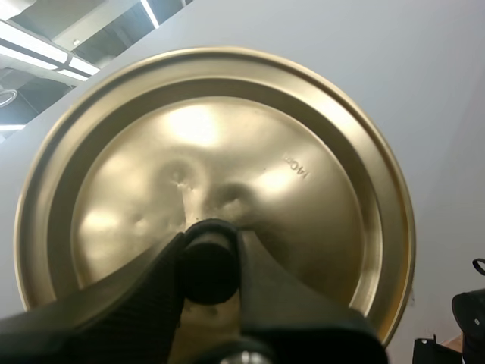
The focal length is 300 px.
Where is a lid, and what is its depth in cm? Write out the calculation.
Pixel: (236, 136)
Opposite edges: (32, 168), (410, 205)
Size in pixels = sqrt((410 - 32)^2 + (205 - 168)^2) = 380 px
True size ≈ 17.2 cm
Distance = focal length * true size / size in pixels = 300 * 17.2 / 380 = 13.6 cm
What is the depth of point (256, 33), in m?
0.433
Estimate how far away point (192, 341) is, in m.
0.137
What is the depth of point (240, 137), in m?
0.141
